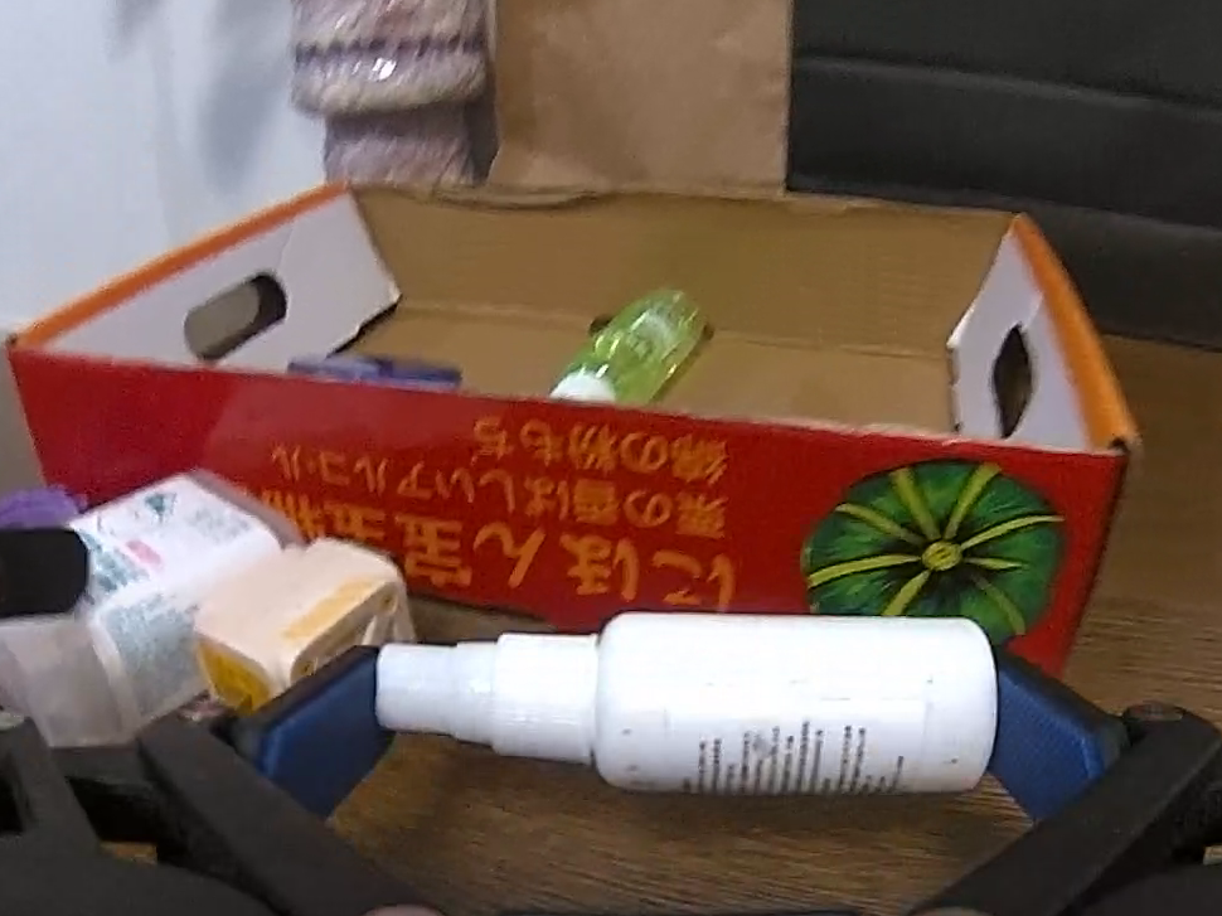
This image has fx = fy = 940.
Between the red box and the white spray bottle, the nearer to the camera turns out to be the white spray bottle.
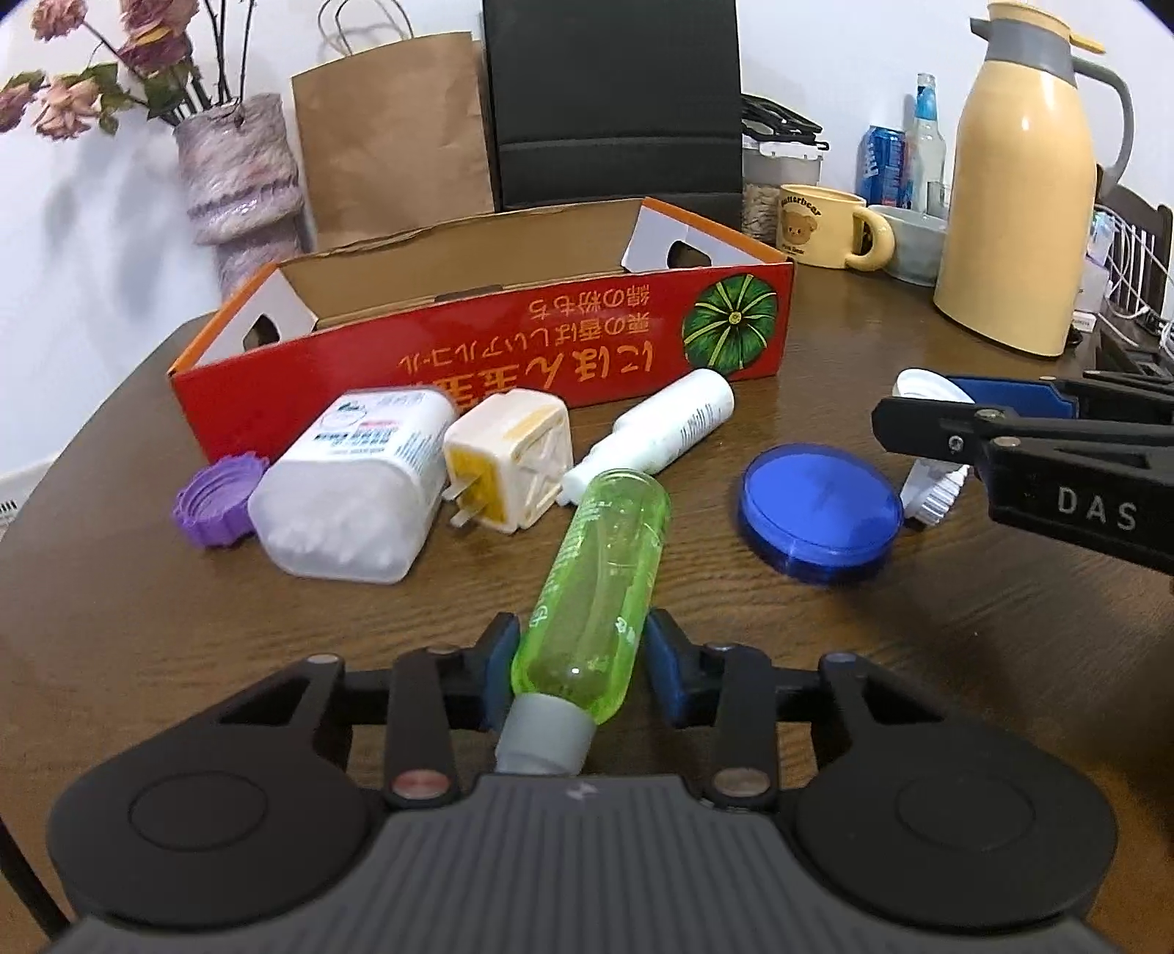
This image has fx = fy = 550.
Between the black bag located at [617, 103] and the purple cap, the nearer to the camera turns out to be the purple cap.
